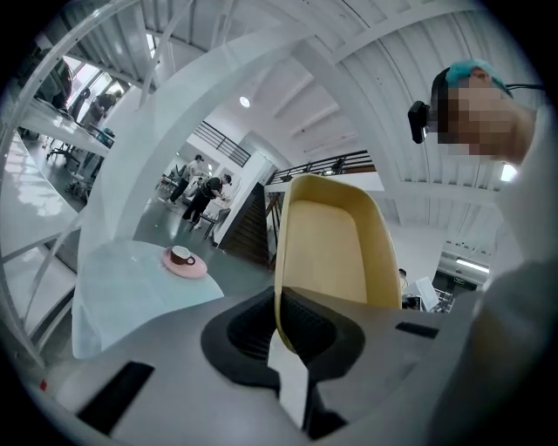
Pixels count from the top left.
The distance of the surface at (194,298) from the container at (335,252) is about 59 centimeters.
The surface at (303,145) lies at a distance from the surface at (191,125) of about 660 centimeters.
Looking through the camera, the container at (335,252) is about 15 centimeters away.
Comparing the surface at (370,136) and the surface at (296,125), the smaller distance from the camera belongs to the surface at (370,136).
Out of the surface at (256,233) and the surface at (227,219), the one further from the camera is the surface at (256,233).
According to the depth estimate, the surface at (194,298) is 45 centimeters from the camera.
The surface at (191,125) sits 54 centimeters from the camera.
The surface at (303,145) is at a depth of 598 centimeters.
